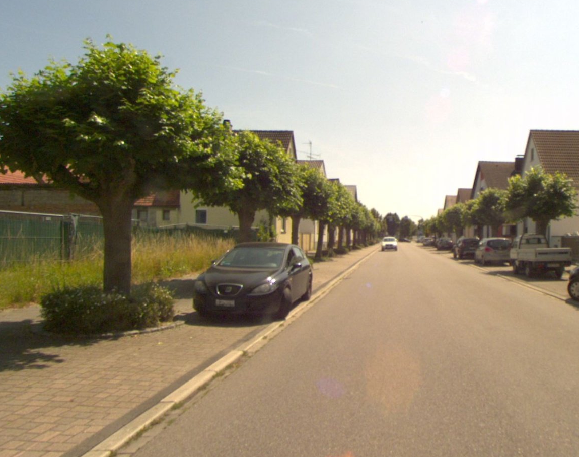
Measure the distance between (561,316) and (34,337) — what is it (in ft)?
31.9

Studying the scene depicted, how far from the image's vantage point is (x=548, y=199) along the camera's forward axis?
18.5 m

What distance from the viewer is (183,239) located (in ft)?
61.2

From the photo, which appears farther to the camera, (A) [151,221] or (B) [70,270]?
(A) [151,221]

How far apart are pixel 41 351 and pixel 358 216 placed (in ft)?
108

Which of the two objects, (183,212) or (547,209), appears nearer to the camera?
(547,209)

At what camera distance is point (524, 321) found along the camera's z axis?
8318 millimetres

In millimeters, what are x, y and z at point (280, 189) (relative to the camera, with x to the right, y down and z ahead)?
(-105, -1115, 13886)

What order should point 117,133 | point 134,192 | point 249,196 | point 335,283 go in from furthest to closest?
point 335,283
point 249,196
point 134,192
point 117,133

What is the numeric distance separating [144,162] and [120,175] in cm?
60

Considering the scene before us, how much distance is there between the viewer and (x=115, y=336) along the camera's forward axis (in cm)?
776

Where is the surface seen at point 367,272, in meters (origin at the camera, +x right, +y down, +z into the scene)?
(3.90, 2.09, 21.70)

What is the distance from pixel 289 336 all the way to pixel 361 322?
1637 mm

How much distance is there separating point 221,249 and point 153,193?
544 inches

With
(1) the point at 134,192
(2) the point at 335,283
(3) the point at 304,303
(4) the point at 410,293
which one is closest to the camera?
(1) the point at 134,192

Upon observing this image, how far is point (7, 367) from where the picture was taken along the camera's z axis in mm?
6690

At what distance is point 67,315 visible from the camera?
750 cm

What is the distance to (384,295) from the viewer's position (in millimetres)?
12792

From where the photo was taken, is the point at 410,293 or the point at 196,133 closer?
the point at 196,133

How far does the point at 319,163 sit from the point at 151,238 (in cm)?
3457

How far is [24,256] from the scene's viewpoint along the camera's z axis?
13.4 meters

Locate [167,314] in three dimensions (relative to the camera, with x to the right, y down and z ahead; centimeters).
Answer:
(-204, 155, 883)

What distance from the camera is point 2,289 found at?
10.8 m
